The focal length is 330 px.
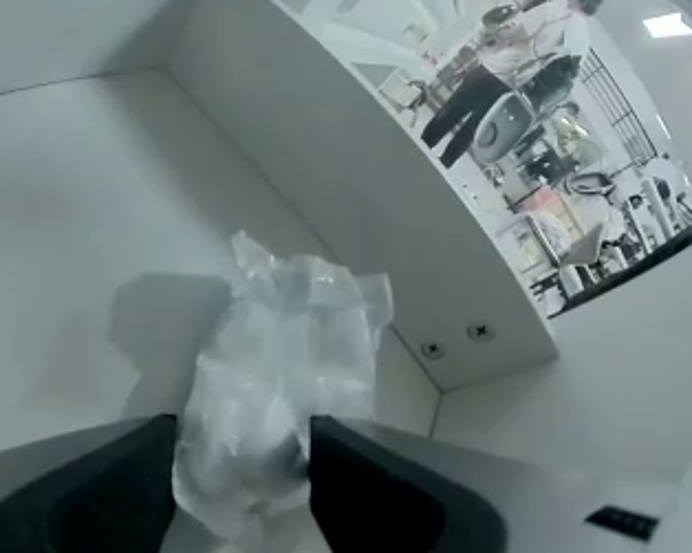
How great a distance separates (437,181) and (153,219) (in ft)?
0.443

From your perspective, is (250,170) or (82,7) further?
(250,170)

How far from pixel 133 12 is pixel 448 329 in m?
0.247

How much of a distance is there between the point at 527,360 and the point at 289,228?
0.160 m

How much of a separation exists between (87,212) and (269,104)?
4.45 inches

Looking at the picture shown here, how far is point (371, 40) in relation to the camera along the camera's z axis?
0.332 m

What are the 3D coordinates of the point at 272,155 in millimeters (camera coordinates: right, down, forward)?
(-40, -70, 181)

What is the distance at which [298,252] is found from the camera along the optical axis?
0.602 ft

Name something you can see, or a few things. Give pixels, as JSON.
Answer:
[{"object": "wad", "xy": [283, 353]}]

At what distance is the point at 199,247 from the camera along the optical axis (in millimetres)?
138

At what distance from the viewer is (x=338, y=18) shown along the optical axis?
223mm

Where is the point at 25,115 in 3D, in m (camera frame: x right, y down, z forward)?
(-0.135, -0.073, 0.091)

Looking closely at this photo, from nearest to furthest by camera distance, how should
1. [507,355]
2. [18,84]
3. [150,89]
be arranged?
[18,84], [150,89], [507,355]

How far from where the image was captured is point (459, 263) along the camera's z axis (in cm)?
18.2

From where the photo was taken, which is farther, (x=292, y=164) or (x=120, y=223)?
(x=292, y=164)

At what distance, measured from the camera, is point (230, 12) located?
0.471 ft

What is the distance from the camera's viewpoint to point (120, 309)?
0.101 m

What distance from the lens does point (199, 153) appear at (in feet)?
0.525
